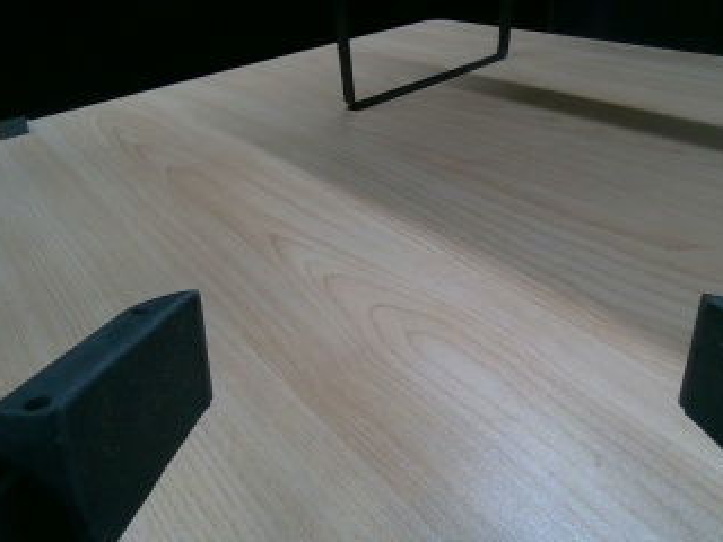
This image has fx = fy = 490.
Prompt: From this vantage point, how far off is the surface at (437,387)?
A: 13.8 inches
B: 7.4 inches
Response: B

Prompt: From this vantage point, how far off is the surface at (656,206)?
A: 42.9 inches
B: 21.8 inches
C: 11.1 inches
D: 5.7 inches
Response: C

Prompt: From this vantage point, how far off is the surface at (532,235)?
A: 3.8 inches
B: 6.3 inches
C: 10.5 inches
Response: C

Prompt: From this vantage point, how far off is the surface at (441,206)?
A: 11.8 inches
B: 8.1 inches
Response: A

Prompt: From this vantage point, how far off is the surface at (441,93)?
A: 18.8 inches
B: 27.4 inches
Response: A

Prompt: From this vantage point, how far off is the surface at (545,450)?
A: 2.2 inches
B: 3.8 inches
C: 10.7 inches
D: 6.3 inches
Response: D

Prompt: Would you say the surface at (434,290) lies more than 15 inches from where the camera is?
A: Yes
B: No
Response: B

